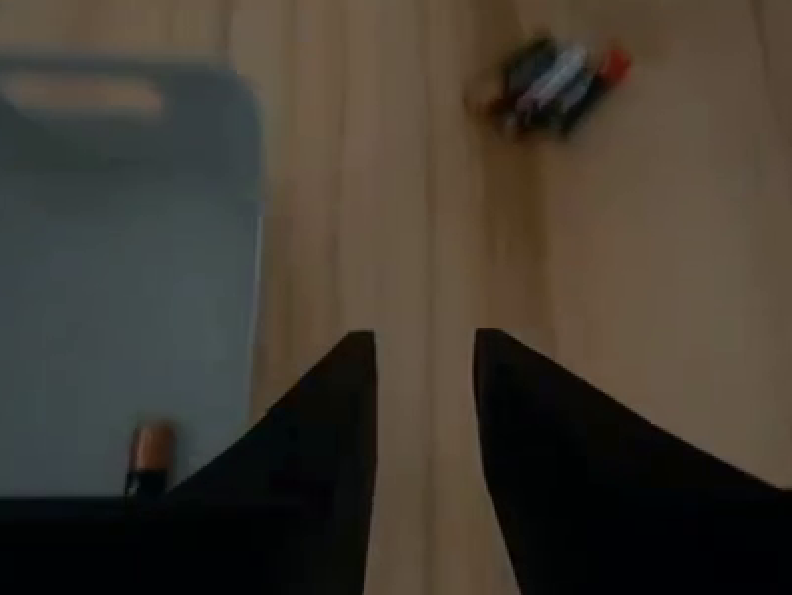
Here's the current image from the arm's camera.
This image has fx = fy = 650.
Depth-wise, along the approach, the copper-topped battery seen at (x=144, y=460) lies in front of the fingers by 0.10 m.
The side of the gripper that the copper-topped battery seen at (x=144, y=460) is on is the left.
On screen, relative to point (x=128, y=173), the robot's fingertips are lower.
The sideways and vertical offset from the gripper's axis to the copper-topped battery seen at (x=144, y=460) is 0.09 m to the left and 0.10 m down.
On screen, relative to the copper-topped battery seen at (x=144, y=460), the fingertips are higher.
